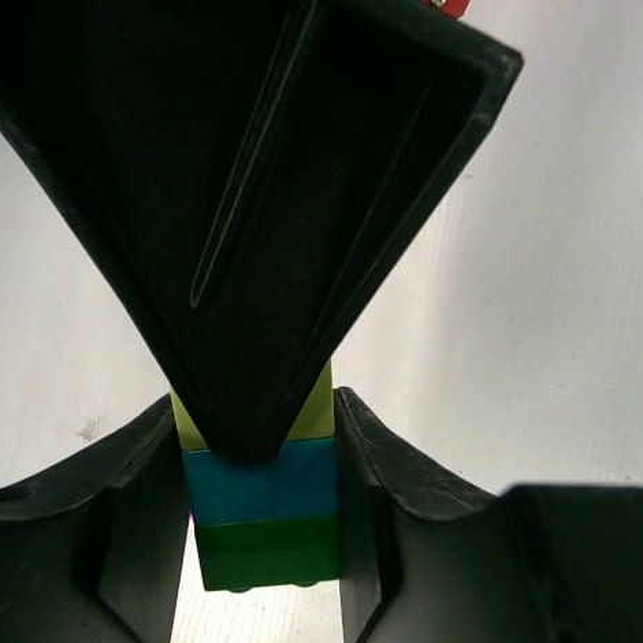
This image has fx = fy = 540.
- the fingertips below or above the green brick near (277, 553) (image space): above
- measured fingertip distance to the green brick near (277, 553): 4 cm
